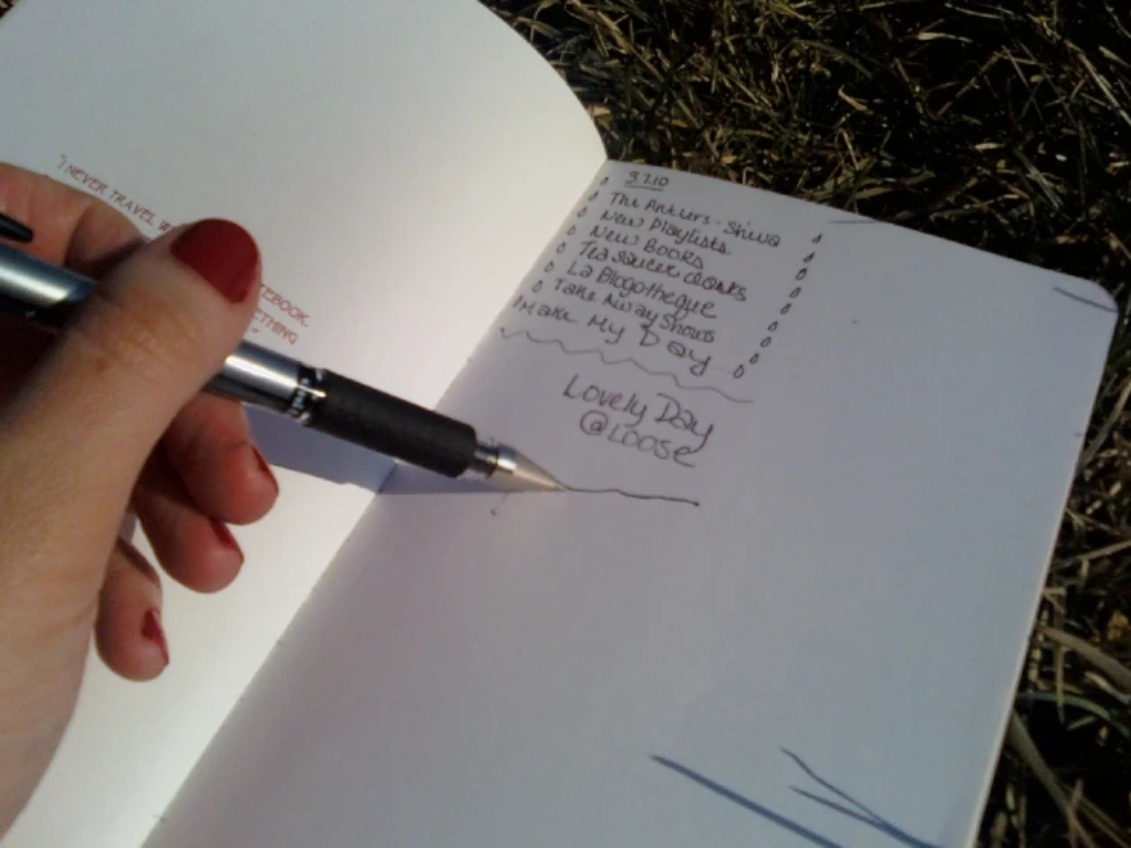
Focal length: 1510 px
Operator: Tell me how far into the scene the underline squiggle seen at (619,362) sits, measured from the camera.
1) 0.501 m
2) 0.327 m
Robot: 2
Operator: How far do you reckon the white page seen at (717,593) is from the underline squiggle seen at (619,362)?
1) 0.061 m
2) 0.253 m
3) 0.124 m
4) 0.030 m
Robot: 1
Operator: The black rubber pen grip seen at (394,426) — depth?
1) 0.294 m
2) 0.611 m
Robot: 1
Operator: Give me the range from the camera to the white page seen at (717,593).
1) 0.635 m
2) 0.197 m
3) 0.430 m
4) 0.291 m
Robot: 4
